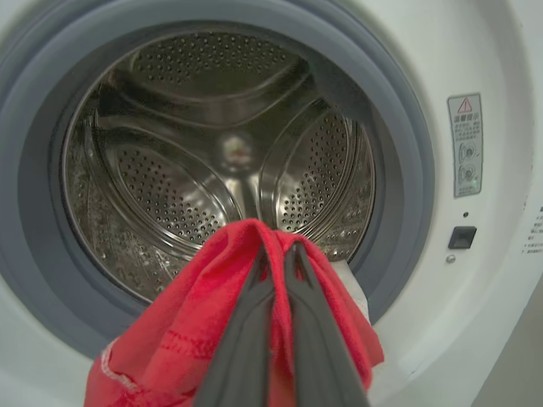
<question>Looking at this photo, what's the depth of pixel x=82, y=47 (cm)? Leave out the unit.</question>
<answer>17.4</answer>
<question>40 centimetres: is pixel x=391, y=293 farther than that from the camera? Answer yes or no.</question>
<answer>no</answer>
<question>How far off is pixel x=534, y=157 from whoever took this picture (cm)? Leave out the unit.</question>
<answer>17.4</answer>
